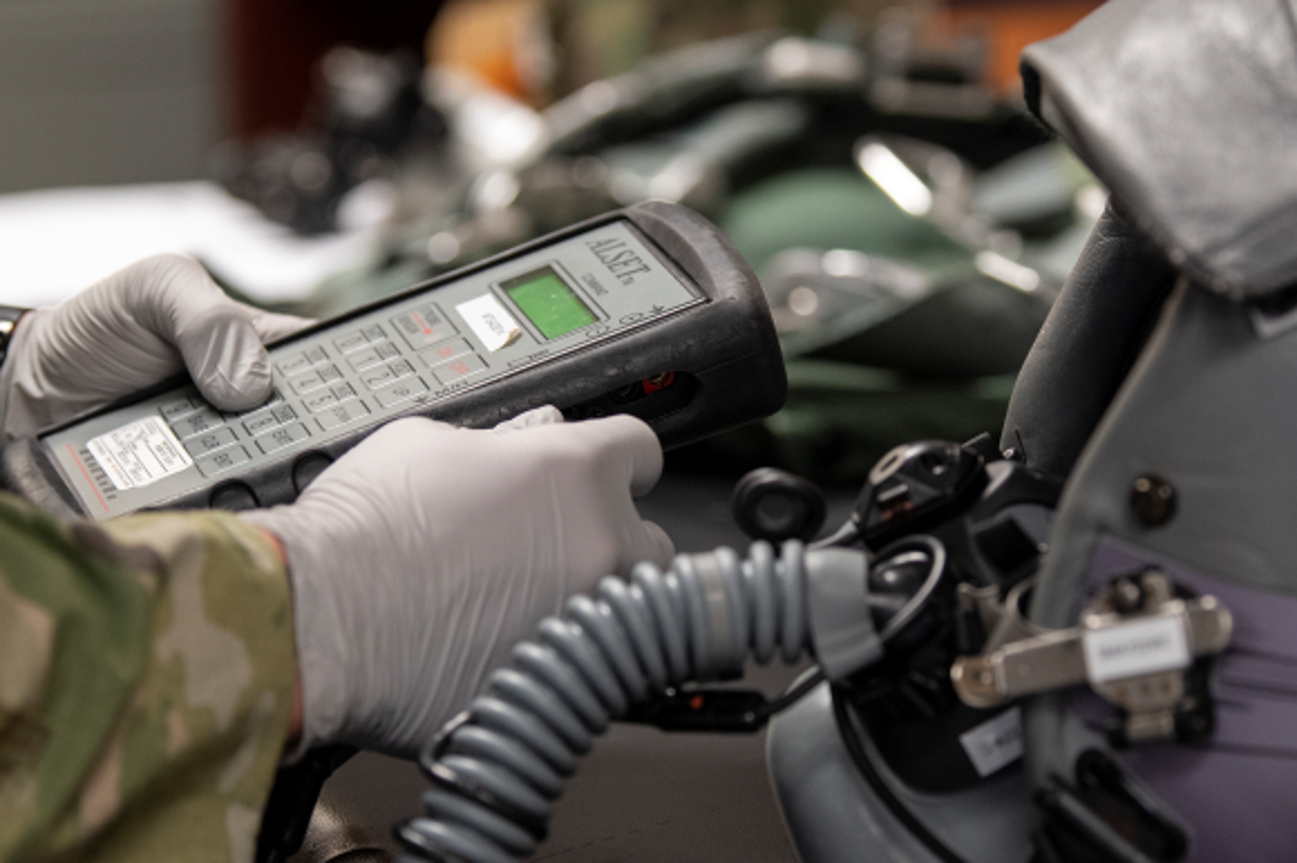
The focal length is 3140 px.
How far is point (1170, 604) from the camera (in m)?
0.720
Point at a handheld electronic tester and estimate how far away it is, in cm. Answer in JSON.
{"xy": [450, 363], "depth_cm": 87.0}
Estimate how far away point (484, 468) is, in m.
0.787
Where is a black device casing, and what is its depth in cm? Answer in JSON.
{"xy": [571, 383], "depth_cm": 85.9}
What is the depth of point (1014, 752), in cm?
75.9
